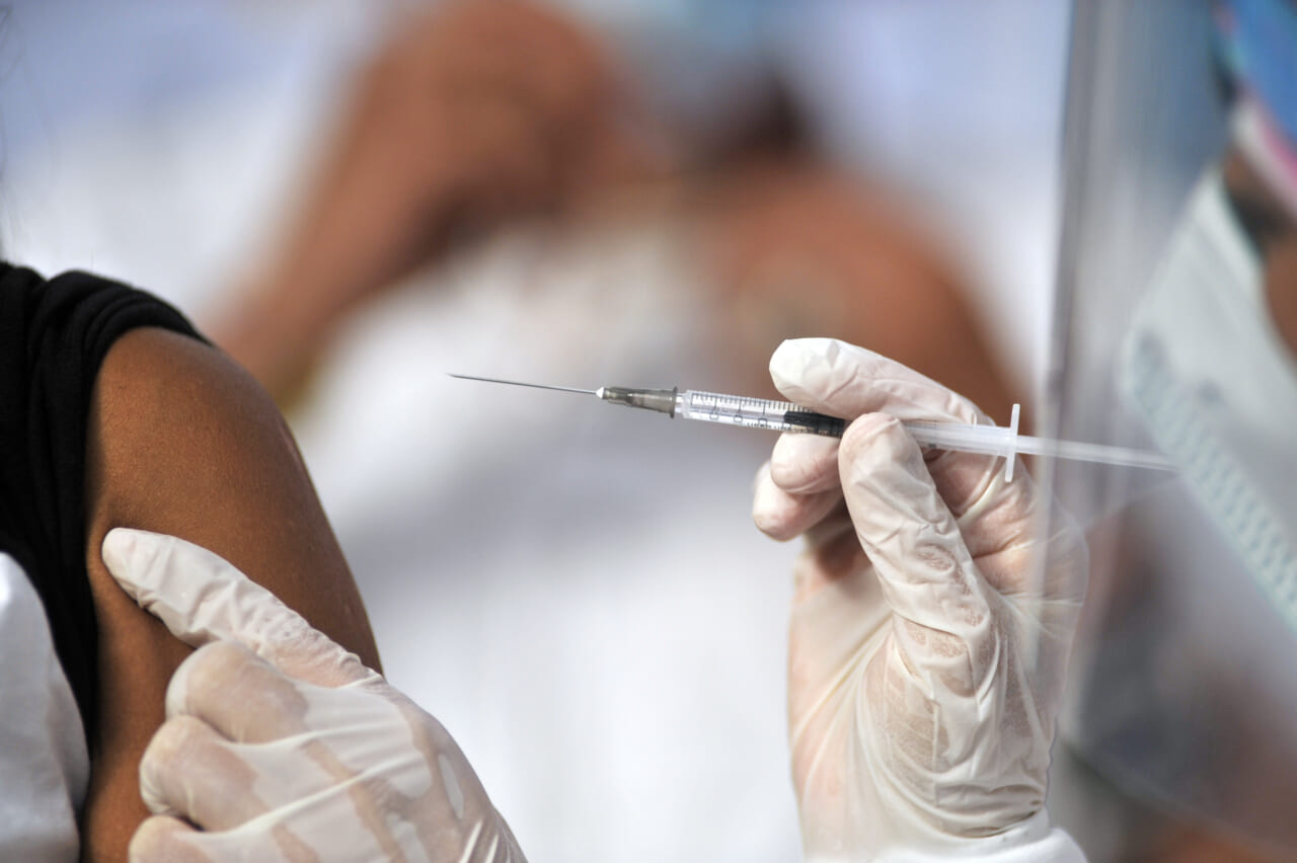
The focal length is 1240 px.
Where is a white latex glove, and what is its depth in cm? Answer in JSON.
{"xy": [917, 622], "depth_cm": 23.2}
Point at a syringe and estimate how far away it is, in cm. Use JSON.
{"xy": [834, 426], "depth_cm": 24.3}
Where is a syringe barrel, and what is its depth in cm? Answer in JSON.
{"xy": [755, 413], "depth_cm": 24.3}
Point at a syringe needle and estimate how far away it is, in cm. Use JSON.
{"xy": [522, 384], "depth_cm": 23.0}
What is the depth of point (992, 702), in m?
0.23
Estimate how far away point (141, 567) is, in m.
0.22
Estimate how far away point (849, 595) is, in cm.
27.1
